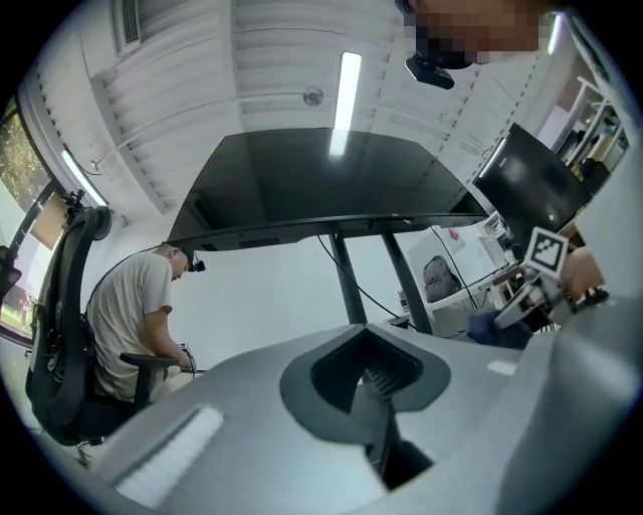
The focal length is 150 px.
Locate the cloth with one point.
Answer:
(499, 329)

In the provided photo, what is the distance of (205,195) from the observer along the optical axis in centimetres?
38.8

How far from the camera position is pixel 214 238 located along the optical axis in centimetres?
33.5

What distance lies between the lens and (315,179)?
0.451 meters

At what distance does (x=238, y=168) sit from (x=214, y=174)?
0.304 feet

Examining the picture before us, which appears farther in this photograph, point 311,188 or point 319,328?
point 319,328

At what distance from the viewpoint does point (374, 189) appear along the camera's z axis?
1.480 feet

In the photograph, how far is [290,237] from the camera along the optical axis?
0.392 m

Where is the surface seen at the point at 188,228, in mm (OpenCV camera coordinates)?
(-354, -71, 326)

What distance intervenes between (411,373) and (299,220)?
352 millimetres

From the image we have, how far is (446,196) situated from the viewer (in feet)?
1.640

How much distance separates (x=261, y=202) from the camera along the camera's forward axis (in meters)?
0.384

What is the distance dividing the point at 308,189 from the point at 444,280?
3.062ft

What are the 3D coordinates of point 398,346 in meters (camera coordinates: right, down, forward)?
(0.039, 0.046, 0.066)

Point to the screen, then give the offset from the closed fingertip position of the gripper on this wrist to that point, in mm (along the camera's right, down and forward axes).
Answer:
[311,187], offset (-37, -256, 318)

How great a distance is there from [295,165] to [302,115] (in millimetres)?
2069

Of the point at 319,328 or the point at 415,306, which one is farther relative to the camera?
the point at 319,328

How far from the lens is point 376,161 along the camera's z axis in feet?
1.844

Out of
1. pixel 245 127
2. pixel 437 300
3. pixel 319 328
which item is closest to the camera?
pixel 437 300
